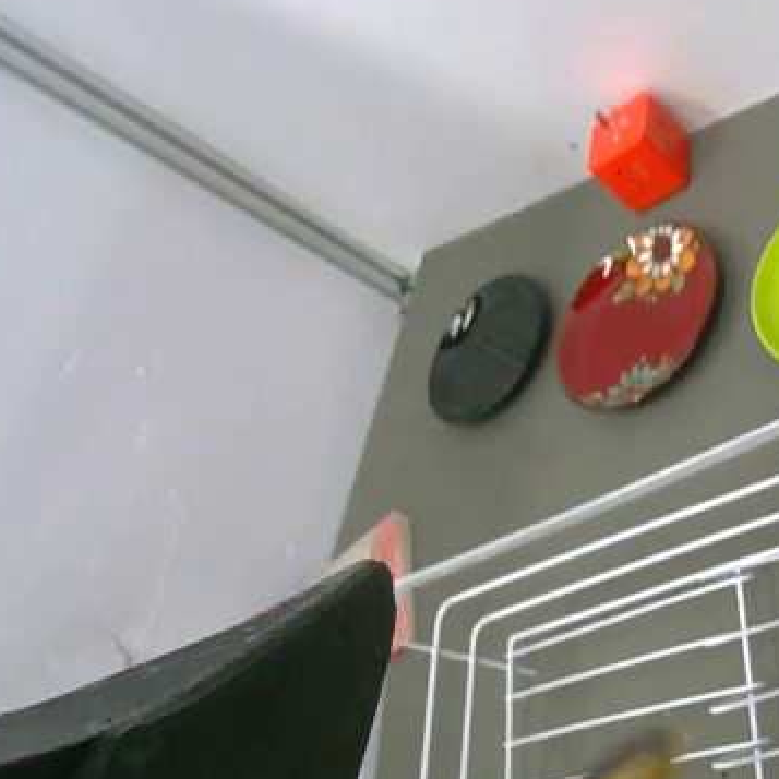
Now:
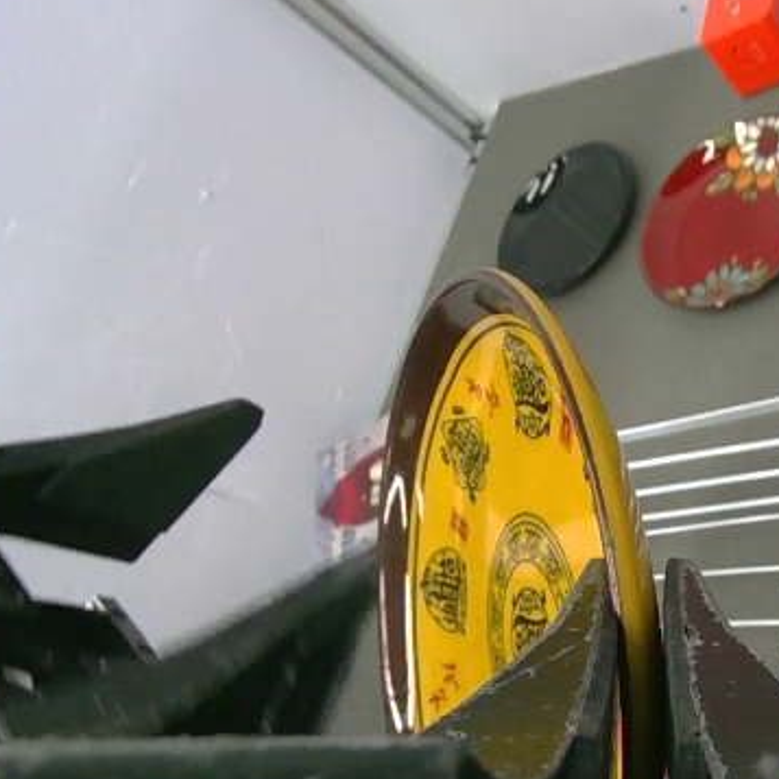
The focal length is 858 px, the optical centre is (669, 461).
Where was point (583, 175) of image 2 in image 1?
[500, 306]
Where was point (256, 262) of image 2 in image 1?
[196, 429]
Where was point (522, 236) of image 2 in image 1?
[449, 370]
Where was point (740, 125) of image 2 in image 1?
[634, 238]
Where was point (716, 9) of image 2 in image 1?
[599, 140]
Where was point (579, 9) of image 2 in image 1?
[480, 159]
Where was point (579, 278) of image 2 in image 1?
[505, 398]
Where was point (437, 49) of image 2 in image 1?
[357, 213]
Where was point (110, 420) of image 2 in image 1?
[53, 598]
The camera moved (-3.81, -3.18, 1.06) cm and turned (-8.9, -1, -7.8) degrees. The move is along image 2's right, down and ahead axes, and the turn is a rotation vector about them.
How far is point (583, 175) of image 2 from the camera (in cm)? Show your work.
Same point in image 1: (500, 306)
Lens distortion: small
Without the rotation = (500, 306) rotated by (8.9, 1, 7.8) degrees = (541, 143)
Parallax in x = 541 - 583 = -42 px
Pixels from centre = 541 - 669 = -128 px
Depth = (focal length * move right - pixels from centre * move ahead) / parallax = (858 * (-3.81) - (-128) * 1.06) / (-42) = (-3268.98 - (-135.68)) / (-42) = -3133.3 / (-42) = 74.6 cm
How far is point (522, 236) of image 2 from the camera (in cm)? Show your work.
Same point in image 1: (449, 370)
Lens distortion: small
Without the rotation = (449, 370) rotated by (8.9, 1, 7.8) degrees = (482, 204)
Parallax in x = 482 - 522 = -40 px
Pixels from centre = 482 - 669 = -187 px
Depth = (focal length * move right - pixels from centre * move ahead) / parallax = (858 * (-3.81) - (-187) * 1.06) / (-40) = (-3268.98 - (-198.22)) / (-40) = -3070.76 / (-40) = 76.8 cm
